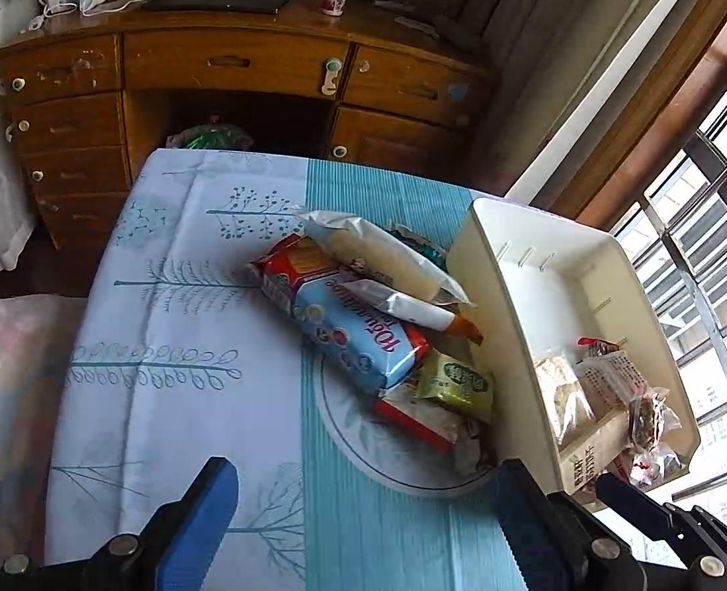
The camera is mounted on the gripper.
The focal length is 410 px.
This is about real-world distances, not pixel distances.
The distance of pixel (397, 352) from pixel (577, 161) is about twenty-nine inches.
The z-distance from the camera to pixel (64, 208) is thirty-eight inches.
The camera is separated from pixel (661, 471) by eleven inches.
Pixel (182, 246) has a depth from the camera of fifteen inches.
The depth at pixel (577, 161) is thirty-one inches.
